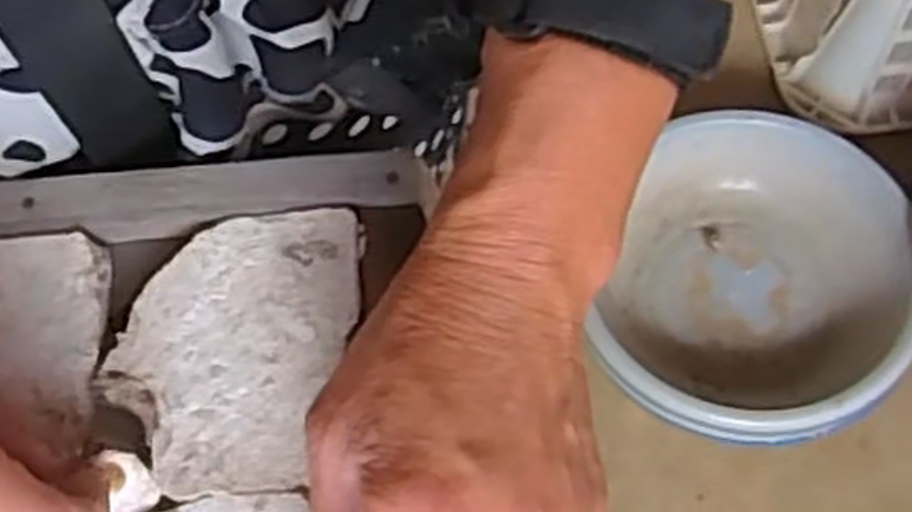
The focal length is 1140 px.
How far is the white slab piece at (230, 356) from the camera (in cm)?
36.0
